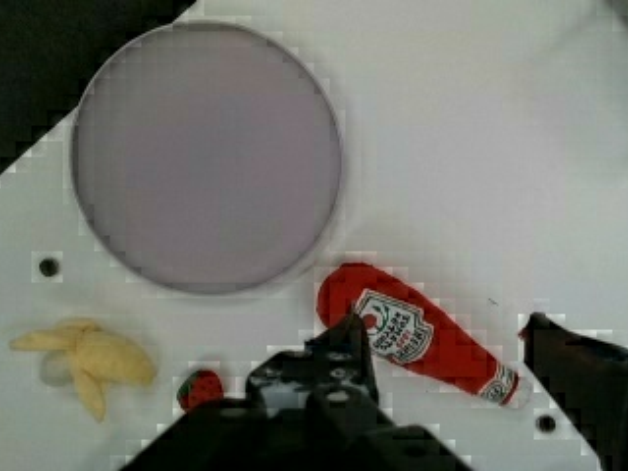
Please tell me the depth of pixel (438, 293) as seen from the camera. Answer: about 56.6cm
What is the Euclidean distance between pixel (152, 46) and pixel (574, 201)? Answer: about 41.1cm
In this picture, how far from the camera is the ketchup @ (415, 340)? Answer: about 52.4cm
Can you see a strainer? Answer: no
